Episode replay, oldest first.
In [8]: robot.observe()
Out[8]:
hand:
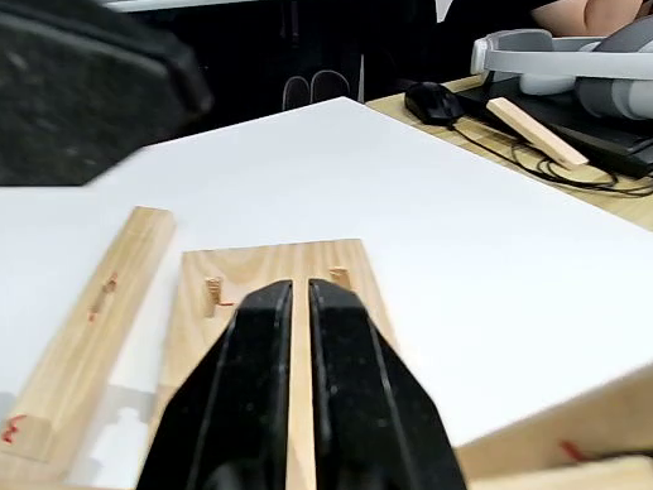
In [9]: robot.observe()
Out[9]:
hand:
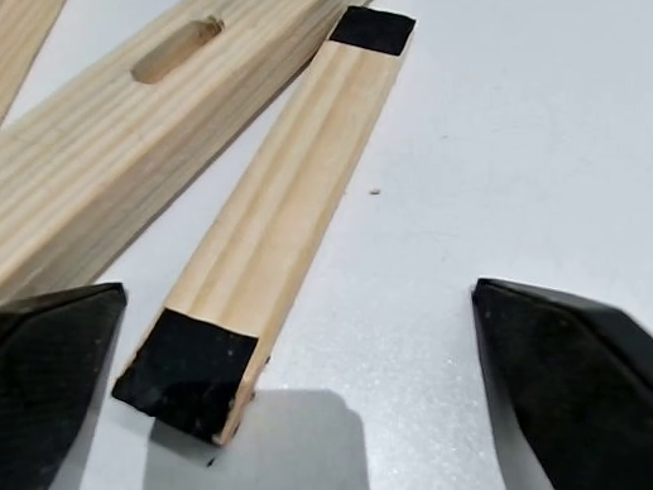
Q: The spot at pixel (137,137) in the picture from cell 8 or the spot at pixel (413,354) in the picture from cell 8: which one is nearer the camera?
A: The spot at pixel (137,137) in the picture from cell 8
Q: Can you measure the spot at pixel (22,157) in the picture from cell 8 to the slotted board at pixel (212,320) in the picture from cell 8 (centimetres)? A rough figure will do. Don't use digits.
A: Fifteen centimetres
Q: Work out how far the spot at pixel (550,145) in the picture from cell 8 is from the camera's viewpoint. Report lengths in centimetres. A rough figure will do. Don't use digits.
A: Forty-five centimetres
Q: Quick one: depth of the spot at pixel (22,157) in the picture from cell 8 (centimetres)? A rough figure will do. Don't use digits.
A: Seven centimetres
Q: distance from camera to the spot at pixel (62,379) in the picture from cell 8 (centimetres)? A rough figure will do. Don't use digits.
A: Nineteen centimetres
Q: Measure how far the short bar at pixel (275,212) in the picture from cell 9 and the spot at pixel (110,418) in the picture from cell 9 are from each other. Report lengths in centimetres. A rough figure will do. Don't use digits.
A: Six centimetres
